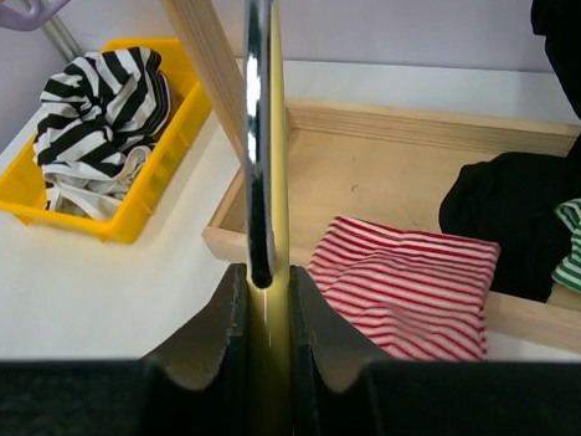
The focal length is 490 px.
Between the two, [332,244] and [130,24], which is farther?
[130,24]

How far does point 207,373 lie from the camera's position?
0.068 m

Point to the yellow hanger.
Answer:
(273, 134)

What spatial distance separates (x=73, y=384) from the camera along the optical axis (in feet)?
0.106

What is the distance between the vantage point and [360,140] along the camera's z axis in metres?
0.648

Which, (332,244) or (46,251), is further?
(46,251)

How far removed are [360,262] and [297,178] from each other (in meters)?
0.194

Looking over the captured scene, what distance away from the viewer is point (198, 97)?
2.335 ft

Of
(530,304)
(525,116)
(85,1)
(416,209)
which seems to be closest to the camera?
(530,304)

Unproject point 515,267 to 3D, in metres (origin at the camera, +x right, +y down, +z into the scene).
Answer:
(0.225, 0.050, 0.491)

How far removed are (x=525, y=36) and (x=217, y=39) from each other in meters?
0.406

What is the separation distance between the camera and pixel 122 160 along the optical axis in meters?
0.642

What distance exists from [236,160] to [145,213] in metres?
0.146

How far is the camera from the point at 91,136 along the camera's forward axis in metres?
0.634

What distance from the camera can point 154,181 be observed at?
2.147ft

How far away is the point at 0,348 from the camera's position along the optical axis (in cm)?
59.7

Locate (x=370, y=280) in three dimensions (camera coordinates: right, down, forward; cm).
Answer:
(7.5, 5.9, 46.4)

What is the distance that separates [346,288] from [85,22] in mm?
752
